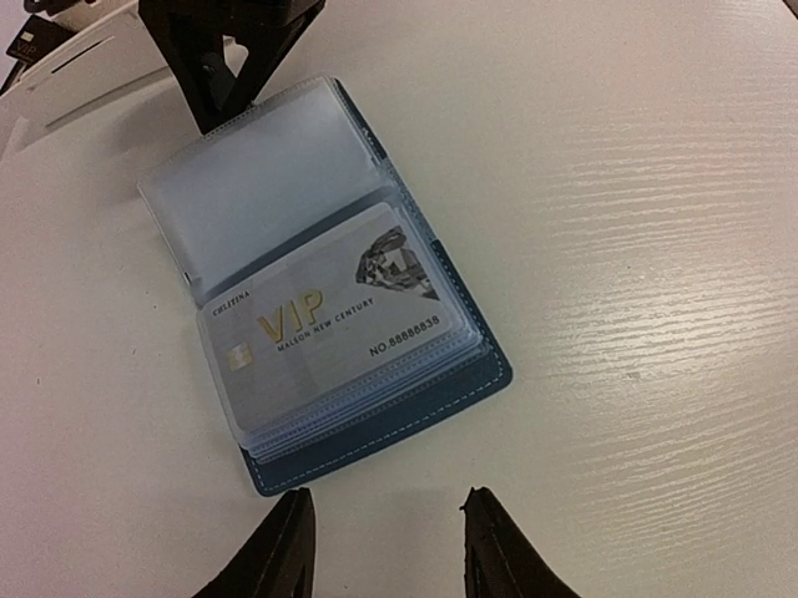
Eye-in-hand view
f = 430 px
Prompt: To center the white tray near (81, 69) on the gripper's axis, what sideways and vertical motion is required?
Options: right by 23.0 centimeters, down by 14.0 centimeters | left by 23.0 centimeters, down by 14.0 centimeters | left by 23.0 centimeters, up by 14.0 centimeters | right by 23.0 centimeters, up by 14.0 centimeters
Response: left by 23.0 centimeters, up by 14.0 centimeters

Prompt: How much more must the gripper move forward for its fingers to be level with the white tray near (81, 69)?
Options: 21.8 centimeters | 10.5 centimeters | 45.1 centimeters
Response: 21.8 centimeters

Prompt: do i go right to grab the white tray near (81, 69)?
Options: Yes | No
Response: No

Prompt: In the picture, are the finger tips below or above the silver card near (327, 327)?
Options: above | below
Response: below

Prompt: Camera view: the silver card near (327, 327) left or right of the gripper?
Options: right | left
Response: left

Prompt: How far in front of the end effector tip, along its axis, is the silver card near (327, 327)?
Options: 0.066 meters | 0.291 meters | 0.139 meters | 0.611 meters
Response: 0.066 meters

